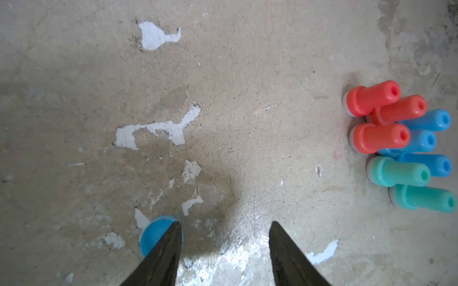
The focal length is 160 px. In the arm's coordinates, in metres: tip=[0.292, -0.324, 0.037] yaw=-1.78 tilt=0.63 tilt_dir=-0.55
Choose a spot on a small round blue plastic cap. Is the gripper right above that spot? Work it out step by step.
Small round blue plastic cap: at (163, 222)
Spot straight below the gripper: (218, 216)
Gap right in the picture ≈ -0.038 m
Gap up in the picture ≈ 0.002 m
Picture right, in the arm's axes = (cos(yaw), sin(yaw)) = (cos(-1.78), sin(-1.78)) = (-0.208, -0.978)
Picture up, in the arm's axes = (-sin(yaw), cos(yaw)) = (0.978, -0.208)
Move = gap right * picture right + gap up * picture up = -0.038 * (-0.208, -0.978) + 0.002 * (0.978, -0.208) = (0.010, 0.037) m
New position = tip + move = (0.292, -0.324) + (0.010, 0.037) = (0.302, -0.287) m
Distance to move = sqrt(0.010^2 + 0.037^2) = 0.038 m
Lined up (within 0.02 m)? 0.038 >= 0.02, so no
